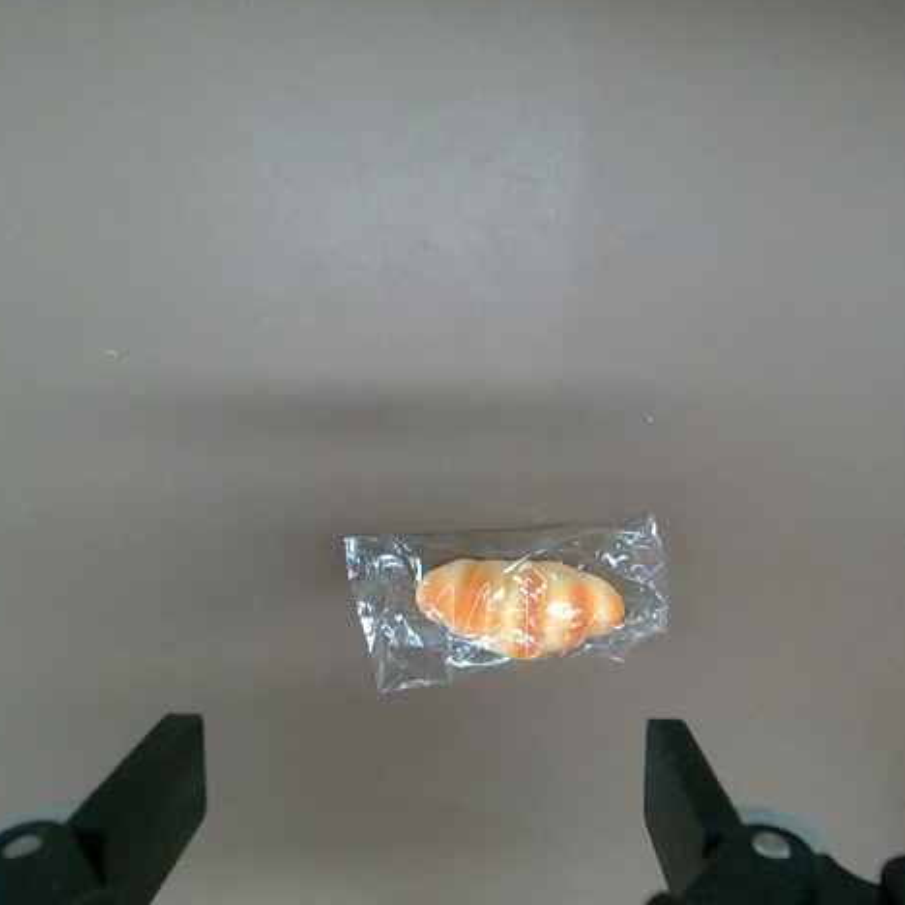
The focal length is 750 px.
Input: Given the gripper's current pointing direction, how far ahead of the fingertips is the roll?
a: 61.5 cm
b: 28.3 cm
Output: b
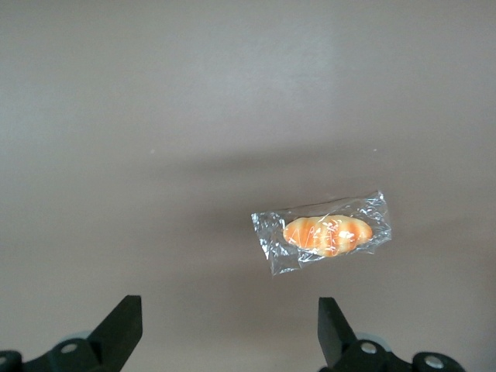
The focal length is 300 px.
Input: Given the gripper's current pointing direction, how far ahead of the fingertips is the wrapped roll at (326,235)?
a: 26.8 cm
b: 49.0 cm
Output: a
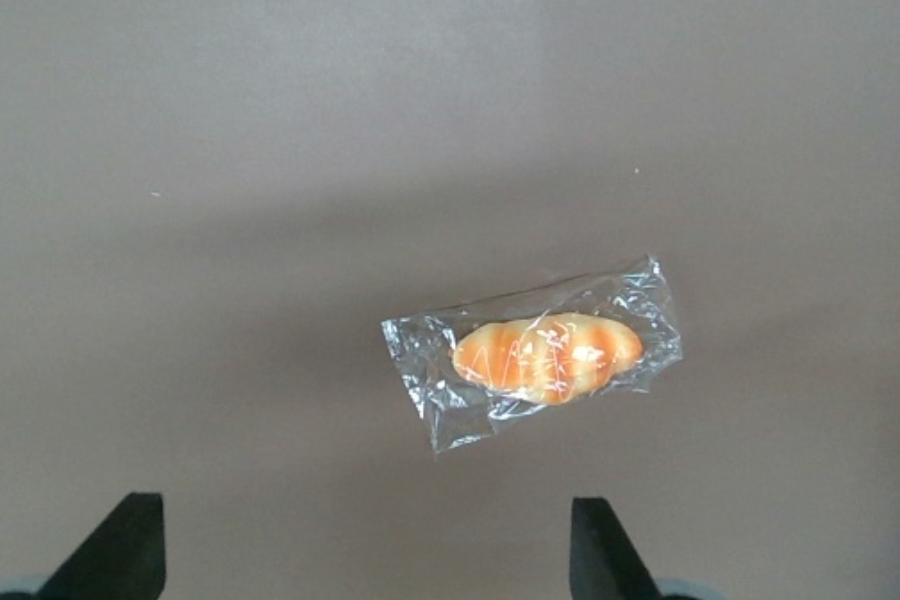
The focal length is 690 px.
Input: Given the gripper's current pointing direction, how far ahead of the fingertips is the wrapped bread roll?
a: 15.3 cm
b: 29.9 cm
Output: b
